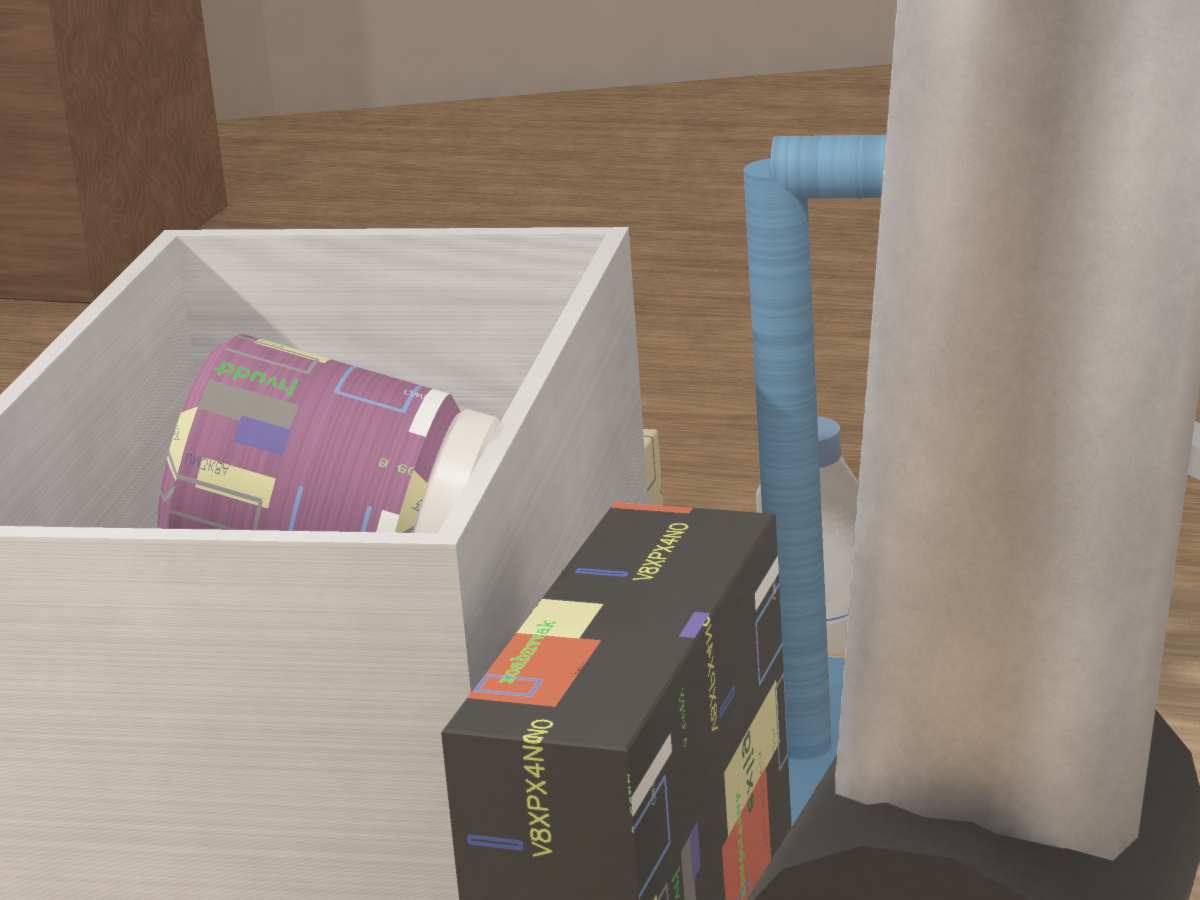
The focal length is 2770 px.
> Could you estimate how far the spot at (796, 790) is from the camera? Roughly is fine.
112 centimetres
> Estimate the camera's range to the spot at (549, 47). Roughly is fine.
439 centimetres
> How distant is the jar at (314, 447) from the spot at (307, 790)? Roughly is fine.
11 centimetres
